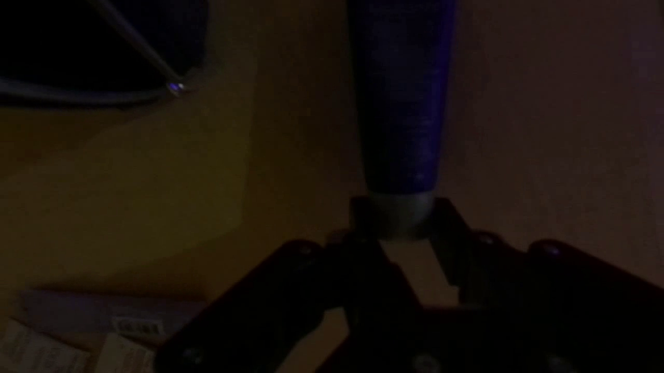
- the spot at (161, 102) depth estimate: 18 cm
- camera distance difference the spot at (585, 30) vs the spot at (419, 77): 4 cm
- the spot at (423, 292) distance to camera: 22 cm
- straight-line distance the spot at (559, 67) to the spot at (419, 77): 9 cm
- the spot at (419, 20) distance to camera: 13 cm
